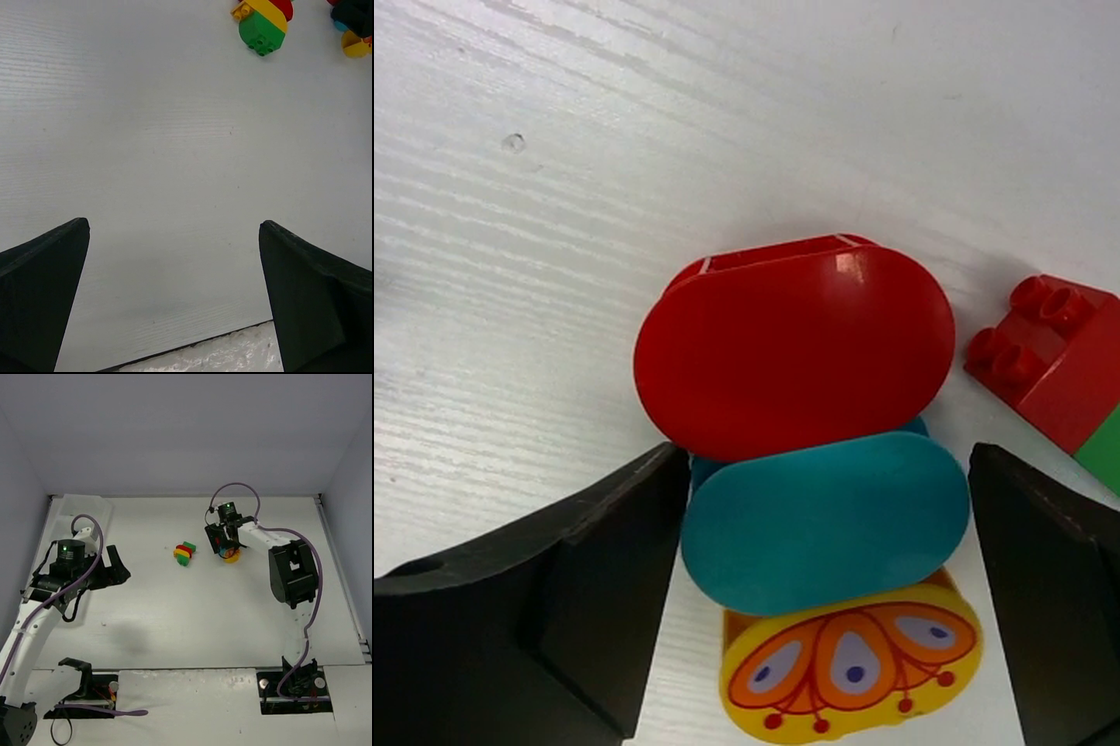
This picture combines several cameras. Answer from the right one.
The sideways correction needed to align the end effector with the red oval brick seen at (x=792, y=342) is 0.006 m to the left.
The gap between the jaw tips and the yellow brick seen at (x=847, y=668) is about 0.049 m.
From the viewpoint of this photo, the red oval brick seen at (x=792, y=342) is 0.116 m away.
